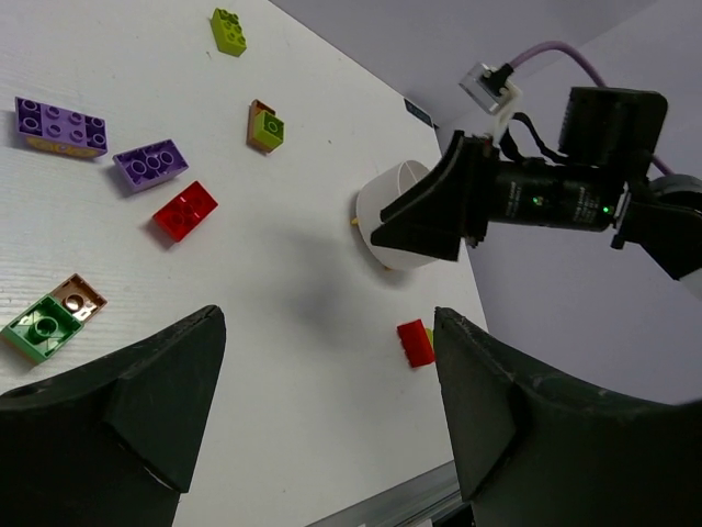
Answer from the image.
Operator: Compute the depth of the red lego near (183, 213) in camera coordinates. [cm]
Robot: 39.6cm, roughly.
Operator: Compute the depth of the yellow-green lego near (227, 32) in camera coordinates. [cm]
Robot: 52.5cm, roughly.
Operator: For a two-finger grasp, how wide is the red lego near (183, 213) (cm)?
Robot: Probably around 3.1cm.
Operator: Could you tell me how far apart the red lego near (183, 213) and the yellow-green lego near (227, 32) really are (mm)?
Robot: It's about 272mm.
